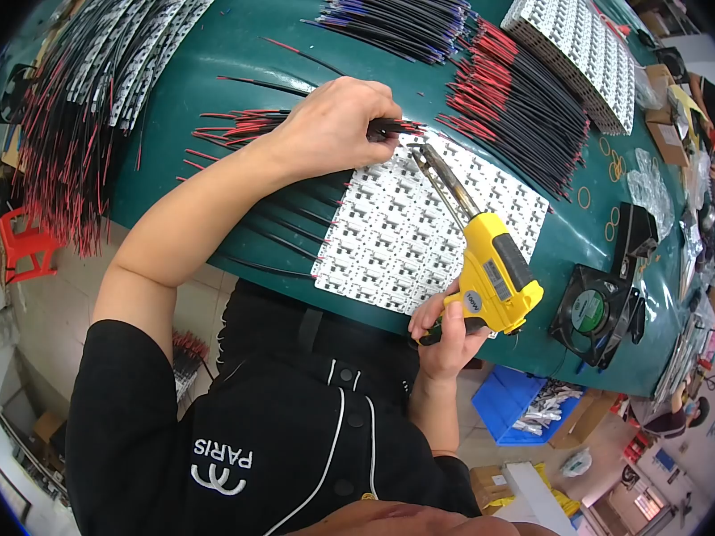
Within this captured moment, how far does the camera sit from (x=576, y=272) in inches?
12.51

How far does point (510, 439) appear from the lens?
1133mm

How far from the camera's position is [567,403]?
1.162 metres

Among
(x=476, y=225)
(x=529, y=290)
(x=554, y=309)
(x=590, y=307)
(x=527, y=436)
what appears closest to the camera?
(x=529, y=290)

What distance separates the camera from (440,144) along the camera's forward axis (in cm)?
26.0

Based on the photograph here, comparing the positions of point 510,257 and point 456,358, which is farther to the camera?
point 456,358

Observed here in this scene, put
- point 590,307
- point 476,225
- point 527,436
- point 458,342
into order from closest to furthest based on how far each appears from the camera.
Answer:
point 476,225 → point 458,342 → point 590,307 → point 527,436

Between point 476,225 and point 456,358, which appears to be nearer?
point 476,225

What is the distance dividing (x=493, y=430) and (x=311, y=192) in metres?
1.462

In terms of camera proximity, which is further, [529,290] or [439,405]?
[439,405]

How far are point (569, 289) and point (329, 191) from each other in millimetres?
373

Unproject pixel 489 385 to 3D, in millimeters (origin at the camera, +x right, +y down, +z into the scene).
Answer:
(748, 660, 1323)

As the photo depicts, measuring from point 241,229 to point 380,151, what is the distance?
0.163m

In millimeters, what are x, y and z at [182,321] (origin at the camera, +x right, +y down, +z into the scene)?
(-883, 263, 1164)

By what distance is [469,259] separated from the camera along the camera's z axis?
0.204 m

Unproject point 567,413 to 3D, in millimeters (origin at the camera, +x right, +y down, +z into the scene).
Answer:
(1287, 886, 1135)

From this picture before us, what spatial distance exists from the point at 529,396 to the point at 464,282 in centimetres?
123.8

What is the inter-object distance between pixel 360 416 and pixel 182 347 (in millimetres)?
1222

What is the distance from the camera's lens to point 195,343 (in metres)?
1.138

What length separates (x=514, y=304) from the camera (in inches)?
6.80

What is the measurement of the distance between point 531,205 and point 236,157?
32.4 centimetres

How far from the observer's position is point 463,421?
4.644 ft

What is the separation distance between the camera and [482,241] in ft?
0.616
